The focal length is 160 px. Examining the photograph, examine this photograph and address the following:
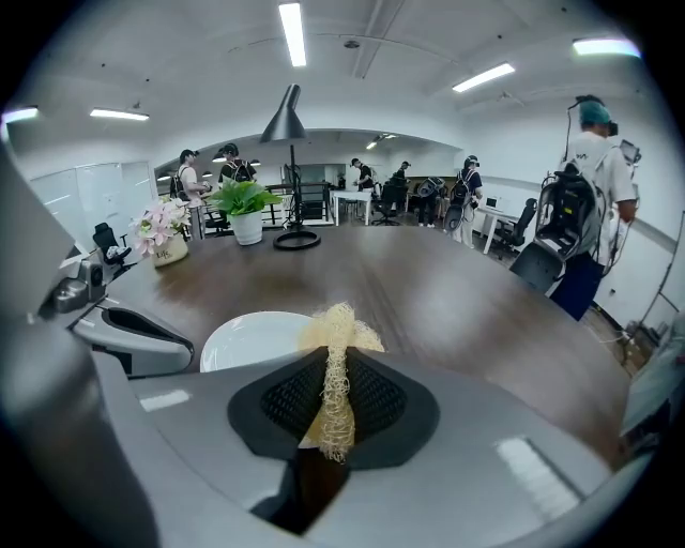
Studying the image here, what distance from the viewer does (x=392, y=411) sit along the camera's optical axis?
60 millimetres

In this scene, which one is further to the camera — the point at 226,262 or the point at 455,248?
the point at 455,248

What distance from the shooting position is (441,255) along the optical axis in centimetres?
37.6

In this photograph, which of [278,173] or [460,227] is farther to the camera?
[278,173]

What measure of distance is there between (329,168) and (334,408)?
4.789 meters

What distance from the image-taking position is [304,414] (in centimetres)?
7.8

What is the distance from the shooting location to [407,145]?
11.928 feet

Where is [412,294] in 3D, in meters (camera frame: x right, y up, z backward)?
(0.112, -0.038, -0.238)

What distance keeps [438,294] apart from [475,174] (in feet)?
8.971

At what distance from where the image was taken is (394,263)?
33.5cm

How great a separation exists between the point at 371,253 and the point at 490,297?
0.263 m

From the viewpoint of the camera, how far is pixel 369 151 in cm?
381.8

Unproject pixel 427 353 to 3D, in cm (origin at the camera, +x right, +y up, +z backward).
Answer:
(9.1, -8.7, -14.7)

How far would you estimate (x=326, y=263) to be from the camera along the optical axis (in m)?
0.337

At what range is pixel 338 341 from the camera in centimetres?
10.7

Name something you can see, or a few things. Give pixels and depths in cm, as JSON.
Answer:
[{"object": "plate", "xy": [258, 337], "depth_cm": 15.8}]

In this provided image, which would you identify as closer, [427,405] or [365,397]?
[427,405]

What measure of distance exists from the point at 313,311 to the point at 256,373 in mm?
148
